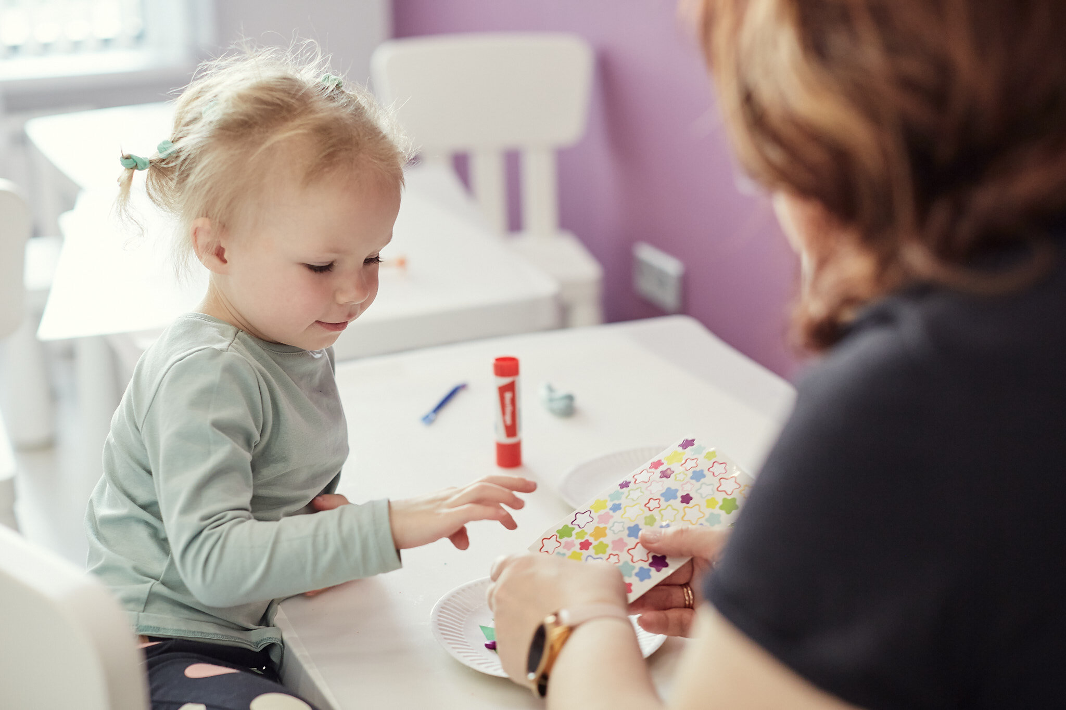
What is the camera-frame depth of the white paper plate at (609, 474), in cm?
119.4
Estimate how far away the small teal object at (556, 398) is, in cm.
136.0
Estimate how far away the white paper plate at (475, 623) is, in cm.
92.3
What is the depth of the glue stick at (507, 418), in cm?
121.7
